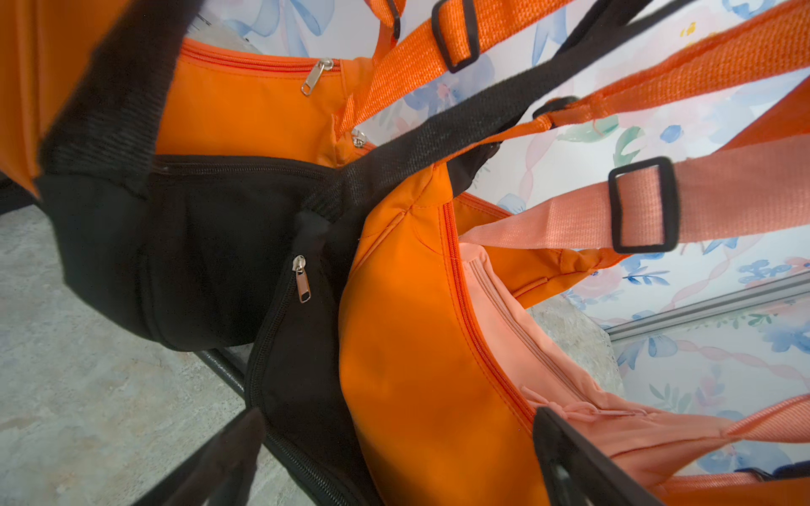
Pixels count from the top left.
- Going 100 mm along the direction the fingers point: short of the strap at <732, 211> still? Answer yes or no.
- No
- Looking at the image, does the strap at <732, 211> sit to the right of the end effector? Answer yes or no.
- Yes
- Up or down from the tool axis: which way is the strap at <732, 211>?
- Up
